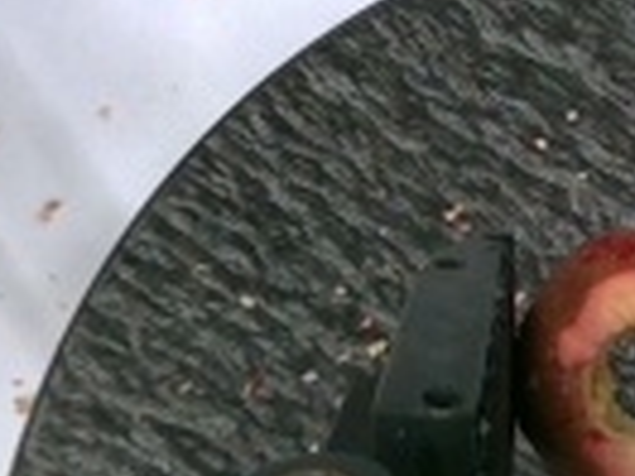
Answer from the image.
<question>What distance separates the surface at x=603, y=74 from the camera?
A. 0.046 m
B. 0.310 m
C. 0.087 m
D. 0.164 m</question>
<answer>D.</answer>
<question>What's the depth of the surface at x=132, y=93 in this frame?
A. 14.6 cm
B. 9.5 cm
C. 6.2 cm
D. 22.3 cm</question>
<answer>D.</answer>
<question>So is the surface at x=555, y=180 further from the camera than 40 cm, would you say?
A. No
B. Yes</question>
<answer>A.</answer>
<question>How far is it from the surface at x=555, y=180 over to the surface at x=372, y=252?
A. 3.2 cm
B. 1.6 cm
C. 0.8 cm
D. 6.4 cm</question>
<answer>A.</answer>
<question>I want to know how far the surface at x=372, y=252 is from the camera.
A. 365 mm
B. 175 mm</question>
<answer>B.</answer>
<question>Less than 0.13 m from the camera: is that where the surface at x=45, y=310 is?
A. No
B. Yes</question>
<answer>A.</answer>
